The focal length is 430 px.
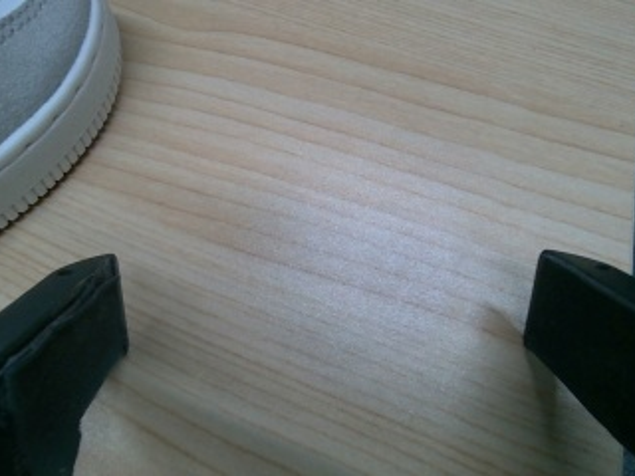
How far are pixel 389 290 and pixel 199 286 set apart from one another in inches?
1.84

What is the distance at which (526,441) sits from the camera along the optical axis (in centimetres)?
9.3

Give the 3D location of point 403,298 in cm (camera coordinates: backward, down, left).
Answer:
(-10.6, 1.5, -2.1)

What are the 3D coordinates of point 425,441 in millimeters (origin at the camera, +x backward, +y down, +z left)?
(-92, 43, -23)

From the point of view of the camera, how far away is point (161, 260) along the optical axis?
0.352 ft

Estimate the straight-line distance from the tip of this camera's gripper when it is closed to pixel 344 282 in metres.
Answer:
0.009

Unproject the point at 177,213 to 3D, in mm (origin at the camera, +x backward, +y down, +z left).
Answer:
(-114, -7, 38)

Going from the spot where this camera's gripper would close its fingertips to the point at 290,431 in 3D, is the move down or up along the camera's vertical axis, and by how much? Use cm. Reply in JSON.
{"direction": "down", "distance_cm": 3.5}

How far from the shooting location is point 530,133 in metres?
0.131

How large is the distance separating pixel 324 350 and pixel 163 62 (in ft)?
0.349

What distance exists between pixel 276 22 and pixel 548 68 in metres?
0.091

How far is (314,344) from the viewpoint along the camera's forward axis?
0.328 ft

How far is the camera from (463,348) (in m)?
0.101

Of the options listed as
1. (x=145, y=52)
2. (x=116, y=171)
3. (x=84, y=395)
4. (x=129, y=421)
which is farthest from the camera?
(x=145, y=52)

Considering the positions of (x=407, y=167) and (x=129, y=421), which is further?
(x=407, y=167)

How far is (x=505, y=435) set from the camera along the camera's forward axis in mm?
93

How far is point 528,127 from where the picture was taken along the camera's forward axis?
0.432 feet

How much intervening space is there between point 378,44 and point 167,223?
0.302 ft

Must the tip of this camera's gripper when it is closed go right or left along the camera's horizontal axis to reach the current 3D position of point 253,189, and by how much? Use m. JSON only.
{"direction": "left", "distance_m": 0.019}

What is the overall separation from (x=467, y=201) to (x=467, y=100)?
0.121ft

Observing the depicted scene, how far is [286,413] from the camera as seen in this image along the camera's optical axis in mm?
93

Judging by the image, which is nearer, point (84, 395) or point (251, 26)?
point (84, 395)

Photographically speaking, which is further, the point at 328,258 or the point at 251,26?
the point at 251,26

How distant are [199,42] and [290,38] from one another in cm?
3.1

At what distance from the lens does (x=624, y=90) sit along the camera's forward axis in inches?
5.51

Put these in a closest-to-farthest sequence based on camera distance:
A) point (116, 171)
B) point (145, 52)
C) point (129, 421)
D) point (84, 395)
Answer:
point (84, 395) < point (129, 421) < point (116, 171) < point (145, 52)

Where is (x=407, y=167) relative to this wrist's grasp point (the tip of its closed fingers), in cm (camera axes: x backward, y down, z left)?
(-1.1, -2.6, -2.4)
